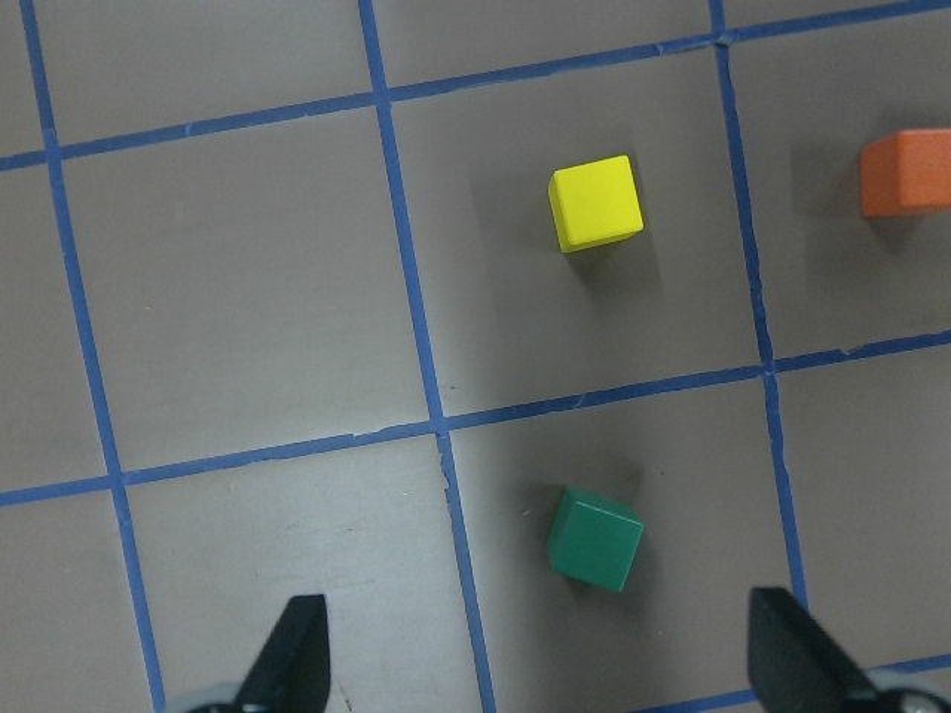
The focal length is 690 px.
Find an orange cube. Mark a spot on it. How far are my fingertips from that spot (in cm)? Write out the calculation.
Where the fingertips would meet: at (532, 605), depth: about 16.0 cm
Orange cube: at (907, 167), depth: about 44.5 cm
Forward = object depth - fingertip depth = 44.5 - 16.0 = 28.5 cm
Right of the fingertips: about 26.5 cm
Down from the fingertips: about -18.1 cm
Straight-line distance = sqrt(forward^2 + right^2 + down^2) = sqrt(28.5^2 + 26.5^2 + (-18.1)^2) = 42.9 cm
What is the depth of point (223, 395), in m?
0.498
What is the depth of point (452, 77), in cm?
48.8
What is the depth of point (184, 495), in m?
0.501
